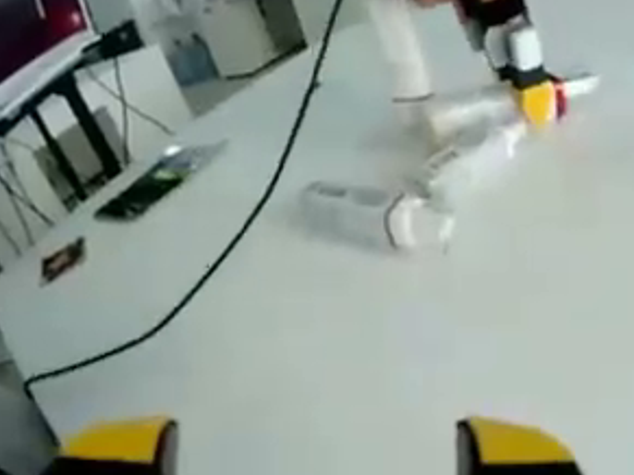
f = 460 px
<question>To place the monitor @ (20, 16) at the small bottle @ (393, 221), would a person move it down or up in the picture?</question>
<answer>down</answer>
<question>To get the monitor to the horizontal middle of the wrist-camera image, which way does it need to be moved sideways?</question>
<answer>right</answer>
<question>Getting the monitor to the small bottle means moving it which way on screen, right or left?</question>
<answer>right</answer>
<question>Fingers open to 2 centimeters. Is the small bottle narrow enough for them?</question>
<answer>no</answer>
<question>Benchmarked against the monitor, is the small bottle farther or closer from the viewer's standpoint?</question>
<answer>closer</answer>
